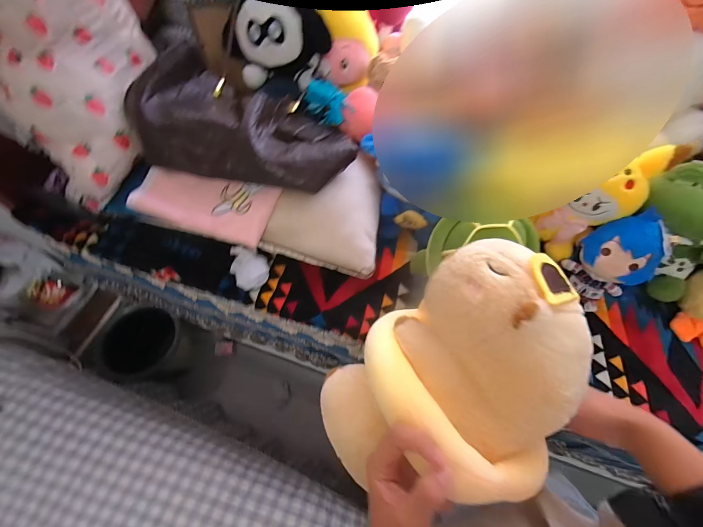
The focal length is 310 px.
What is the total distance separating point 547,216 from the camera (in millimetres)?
590

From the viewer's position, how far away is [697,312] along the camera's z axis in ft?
1.68

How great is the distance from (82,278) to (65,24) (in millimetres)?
917

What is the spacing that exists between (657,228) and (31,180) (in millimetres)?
1312

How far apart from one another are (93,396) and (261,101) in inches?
31.87

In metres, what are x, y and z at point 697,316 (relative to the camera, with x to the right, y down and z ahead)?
(0.572, 0.087, 0.513)

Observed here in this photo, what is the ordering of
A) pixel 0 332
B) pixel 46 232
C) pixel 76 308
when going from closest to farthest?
pixel 46 232
pixel 0 332
pixel 76 308

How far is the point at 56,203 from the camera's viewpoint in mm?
640

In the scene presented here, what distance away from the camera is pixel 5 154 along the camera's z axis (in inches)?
28.12

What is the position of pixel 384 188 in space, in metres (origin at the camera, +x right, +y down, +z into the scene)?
(0.063, -0.142, 0.588)

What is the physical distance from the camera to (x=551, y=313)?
23.9 cm

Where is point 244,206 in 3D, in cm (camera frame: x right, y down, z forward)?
(-18.8, -9.9, 54.3)

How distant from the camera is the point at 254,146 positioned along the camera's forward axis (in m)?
0.51

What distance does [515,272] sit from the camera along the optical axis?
26.2 centimetres

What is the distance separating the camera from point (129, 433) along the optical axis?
0.73 metres

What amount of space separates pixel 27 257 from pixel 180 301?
724 mm

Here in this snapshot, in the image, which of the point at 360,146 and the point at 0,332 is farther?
the point at 0,332

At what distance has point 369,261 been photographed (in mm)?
560

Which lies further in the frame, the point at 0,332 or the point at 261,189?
the point at 0,332

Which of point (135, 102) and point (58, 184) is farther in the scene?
point (58, 184)

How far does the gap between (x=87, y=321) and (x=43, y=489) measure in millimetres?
590

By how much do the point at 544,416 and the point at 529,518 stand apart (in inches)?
6.28

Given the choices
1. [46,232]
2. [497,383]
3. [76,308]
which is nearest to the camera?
[497,383]
